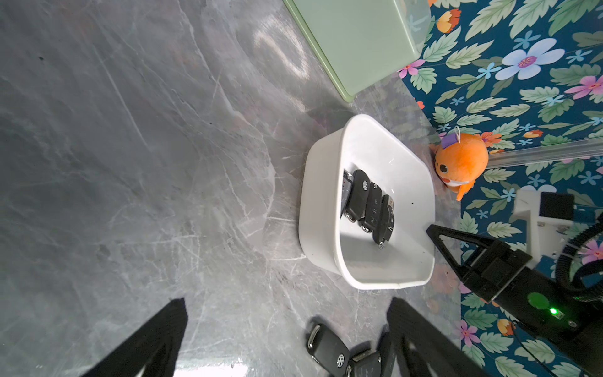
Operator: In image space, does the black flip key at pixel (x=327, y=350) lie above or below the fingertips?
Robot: below
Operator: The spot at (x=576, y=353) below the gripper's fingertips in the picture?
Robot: yes
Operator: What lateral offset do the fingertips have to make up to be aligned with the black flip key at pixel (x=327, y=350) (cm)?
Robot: 3.9 cm to the right
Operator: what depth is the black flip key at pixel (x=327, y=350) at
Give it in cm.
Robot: 22.9 cm
